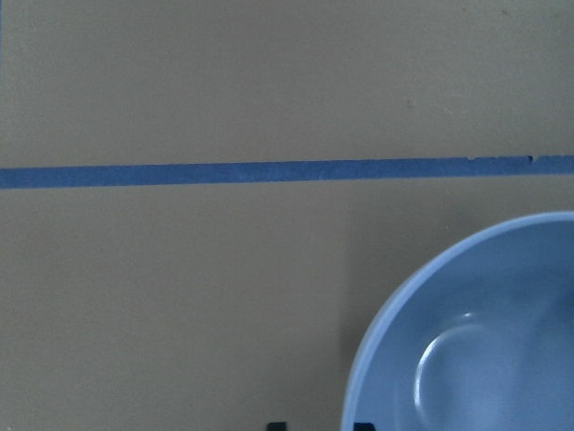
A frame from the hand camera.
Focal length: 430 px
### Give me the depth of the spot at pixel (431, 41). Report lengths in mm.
Somewhere near 214 millimetres.

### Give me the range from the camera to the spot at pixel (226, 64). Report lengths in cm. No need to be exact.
The spot at pixel (226, 64) sits about 21 centimetres away.

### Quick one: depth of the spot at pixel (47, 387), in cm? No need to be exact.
The spot at pixel (47, 387) sits about 19 centimetres away.

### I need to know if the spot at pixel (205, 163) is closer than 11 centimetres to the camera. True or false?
False.

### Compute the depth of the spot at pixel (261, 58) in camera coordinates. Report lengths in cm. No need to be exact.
The depth is 21 centimetres.

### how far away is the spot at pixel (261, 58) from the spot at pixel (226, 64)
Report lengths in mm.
That's roughly 17 millimetres.

